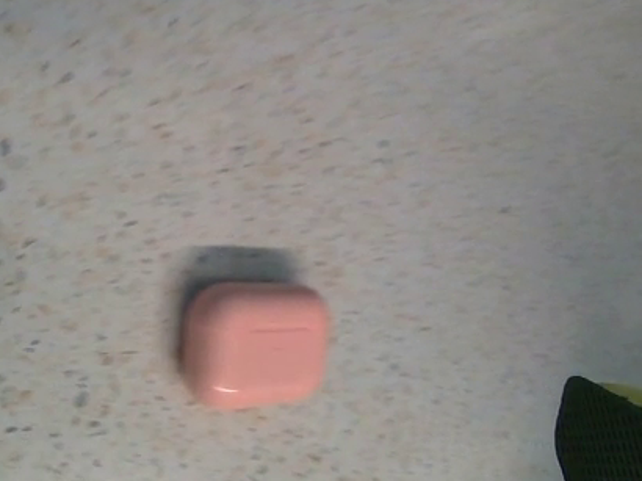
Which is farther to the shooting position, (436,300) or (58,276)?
(436,300)

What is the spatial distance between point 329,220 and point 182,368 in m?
0.09

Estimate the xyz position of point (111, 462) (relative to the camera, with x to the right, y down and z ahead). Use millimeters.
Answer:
(-70, 74, 203)

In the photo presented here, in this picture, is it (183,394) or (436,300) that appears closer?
(183,394)

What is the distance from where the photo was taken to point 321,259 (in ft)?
0.86

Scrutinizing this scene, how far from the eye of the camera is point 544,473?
1.325 feet

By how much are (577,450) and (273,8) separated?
0.646 ft

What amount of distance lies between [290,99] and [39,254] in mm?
117

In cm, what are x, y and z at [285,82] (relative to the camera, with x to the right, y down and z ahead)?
(-1.5, -6.5, 24.5)

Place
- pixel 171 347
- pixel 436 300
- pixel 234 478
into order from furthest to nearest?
pixel 436 300, pixel 234 478, pixel 171 347

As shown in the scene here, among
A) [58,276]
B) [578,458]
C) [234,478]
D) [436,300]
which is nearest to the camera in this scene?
[578,458]

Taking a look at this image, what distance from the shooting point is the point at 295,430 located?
10.19 inches

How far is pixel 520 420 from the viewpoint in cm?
38.2

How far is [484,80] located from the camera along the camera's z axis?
0.34m

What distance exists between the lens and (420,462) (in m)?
0.32

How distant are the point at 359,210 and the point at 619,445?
0.651 feet

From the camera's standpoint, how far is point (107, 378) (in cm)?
20.0

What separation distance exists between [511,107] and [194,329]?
0.24 meters

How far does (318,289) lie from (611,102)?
1.001 feet

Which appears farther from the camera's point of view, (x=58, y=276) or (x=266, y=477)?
(x=266, y=477)

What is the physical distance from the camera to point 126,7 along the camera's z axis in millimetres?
195

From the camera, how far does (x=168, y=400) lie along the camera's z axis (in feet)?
0.71

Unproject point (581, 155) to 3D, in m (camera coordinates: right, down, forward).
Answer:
(0.173, -0.057, 0.422)
